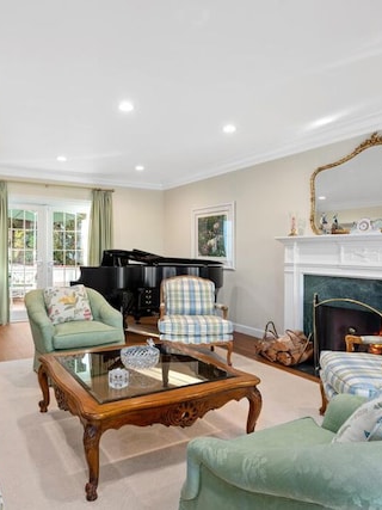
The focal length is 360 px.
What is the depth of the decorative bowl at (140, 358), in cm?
257.4
